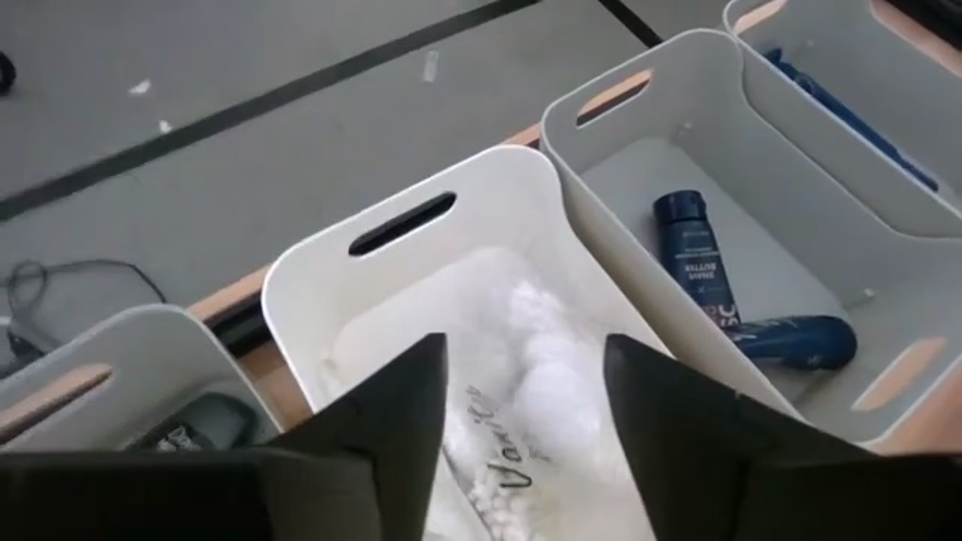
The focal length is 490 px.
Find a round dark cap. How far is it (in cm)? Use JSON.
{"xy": [680, 208], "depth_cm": 28.0}
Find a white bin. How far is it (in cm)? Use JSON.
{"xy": [816, 256], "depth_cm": 28.5}
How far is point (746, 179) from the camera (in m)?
0.298
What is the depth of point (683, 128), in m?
0.314
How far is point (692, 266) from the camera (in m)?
0.272
